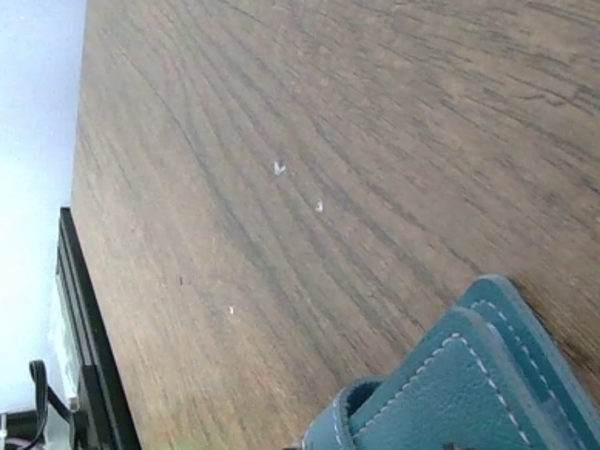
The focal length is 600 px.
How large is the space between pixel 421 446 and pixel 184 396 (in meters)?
0.194

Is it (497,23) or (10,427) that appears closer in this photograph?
(497,23)

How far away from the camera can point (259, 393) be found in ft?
0.658

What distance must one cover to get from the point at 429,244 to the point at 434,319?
0.016 m

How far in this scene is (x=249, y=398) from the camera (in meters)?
0.208

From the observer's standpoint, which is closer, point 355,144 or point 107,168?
point 355,144

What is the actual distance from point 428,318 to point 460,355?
33 millimetres

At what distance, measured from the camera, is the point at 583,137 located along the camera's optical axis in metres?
0.092

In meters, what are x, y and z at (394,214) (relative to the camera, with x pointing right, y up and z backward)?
(0.022, 0.002, -0.136)

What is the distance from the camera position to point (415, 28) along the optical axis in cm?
13.0

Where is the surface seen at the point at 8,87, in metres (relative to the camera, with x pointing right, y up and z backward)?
(-0.245, 0.116, -0.547)

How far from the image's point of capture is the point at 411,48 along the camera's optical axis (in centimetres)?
13.2

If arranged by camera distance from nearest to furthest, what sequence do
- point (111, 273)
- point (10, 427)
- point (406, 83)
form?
1. point (406, 83)
2. point (111, 273)
3. point (10, 427)

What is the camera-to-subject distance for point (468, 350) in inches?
3.57

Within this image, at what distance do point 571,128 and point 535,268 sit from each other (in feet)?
0.079

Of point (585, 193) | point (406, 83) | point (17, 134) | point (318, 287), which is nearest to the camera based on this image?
point (585, 193)

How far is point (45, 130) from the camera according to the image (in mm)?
578

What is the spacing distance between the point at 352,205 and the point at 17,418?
0.709m

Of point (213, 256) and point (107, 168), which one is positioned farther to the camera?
point (107, 168)

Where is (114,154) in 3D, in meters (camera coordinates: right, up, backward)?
(-0.115, 0.043, -0.396)

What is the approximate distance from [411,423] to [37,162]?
0.562m

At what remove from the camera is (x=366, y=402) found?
4.46 inches

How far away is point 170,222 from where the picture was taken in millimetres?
290
